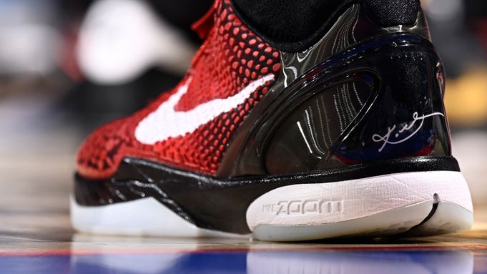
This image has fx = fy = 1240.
> Range to the white nike swoosh at column 188, row 119 (millimetres)?
658 mm
